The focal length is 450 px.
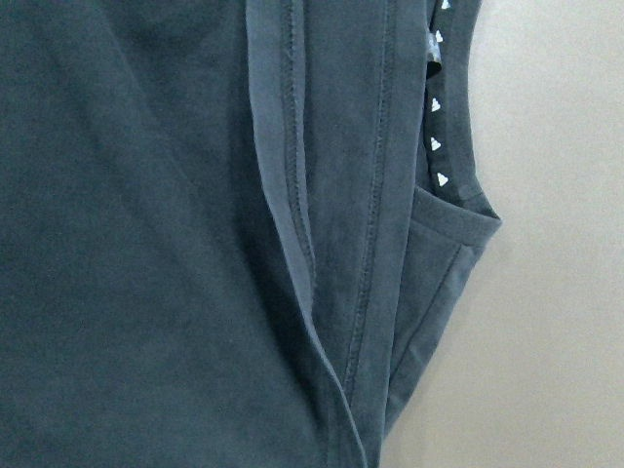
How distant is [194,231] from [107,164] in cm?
4.6

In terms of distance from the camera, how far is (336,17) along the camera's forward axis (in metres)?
0.22

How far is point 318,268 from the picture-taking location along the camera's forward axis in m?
0.21

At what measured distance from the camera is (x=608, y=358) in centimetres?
24.7

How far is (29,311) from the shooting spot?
0.18 metres

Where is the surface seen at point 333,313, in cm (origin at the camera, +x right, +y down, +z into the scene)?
(1.0, 3.7, 20.8)

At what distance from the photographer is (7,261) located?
7.18 inches

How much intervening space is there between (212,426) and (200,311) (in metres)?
0.05

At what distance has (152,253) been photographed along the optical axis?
0.19 m

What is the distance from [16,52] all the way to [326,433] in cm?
20.9

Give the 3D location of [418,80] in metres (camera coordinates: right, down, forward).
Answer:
(0.051, -0.073, 0.217)

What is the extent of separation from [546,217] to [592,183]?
1.46 inches

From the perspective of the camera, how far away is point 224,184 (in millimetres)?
202

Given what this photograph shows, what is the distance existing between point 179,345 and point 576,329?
0.21m

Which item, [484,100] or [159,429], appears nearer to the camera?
[159,429]

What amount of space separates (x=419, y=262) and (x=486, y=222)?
0.124ft

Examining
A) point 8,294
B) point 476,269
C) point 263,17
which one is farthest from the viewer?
point 476,269

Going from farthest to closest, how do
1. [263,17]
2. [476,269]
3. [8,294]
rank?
1. [476,269]
2. [263,17]
3. [8,294]

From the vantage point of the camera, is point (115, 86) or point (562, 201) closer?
point (115, 86)

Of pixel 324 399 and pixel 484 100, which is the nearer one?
pixel 324 399

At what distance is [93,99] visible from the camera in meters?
0.19

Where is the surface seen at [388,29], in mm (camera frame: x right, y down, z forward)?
(36, -98, 218)

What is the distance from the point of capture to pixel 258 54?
206 millimetres
